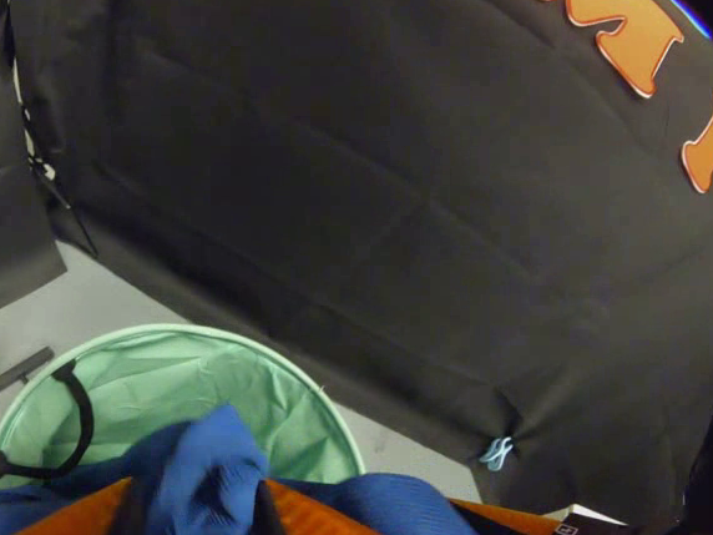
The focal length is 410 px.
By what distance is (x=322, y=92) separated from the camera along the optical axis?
51.3 centimetres

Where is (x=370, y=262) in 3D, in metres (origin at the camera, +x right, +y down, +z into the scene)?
(0.027, -0.010, 0.731)

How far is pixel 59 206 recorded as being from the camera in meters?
0.644

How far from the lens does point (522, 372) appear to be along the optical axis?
0.917 meters

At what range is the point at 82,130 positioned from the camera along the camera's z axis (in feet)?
1.796

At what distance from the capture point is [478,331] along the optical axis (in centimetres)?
83.3

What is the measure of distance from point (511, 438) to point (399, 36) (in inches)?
48.86

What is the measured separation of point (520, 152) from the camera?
0.548 metres

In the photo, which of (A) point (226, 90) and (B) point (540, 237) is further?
(B) point (540, 237)

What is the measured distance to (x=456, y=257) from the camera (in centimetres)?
70.1

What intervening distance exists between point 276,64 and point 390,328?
615mm

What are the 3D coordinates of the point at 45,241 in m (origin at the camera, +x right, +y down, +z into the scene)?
(-0.641, -0.080, 0.650)

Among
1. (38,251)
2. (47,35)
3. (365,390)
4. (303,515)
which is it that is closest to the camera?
(303,515)

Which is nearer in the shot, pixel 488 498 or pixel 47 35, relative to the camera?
pixel 47 35

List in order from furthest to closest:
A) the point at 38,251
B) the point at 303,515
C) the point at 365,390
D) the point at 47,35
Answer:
the point at 365,390 → the point at 38,251 → the point at 47,35 → the point at 303,515

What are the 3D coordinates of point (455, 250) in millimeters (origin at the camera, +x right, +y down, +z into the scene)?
(177, -36, 691)

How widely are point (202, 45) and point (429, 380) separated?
3.082ft

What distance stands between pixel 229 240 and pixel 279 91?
1.105 feet

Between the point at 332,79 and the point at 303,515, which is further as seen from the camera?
the point at 332,79

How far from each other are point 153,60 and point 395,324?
0.717 m

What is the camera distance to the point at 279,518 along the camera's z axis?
0.100 metres

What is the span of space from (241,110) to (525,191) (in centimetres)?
45.5

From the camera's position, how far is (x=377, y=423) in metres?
1.142
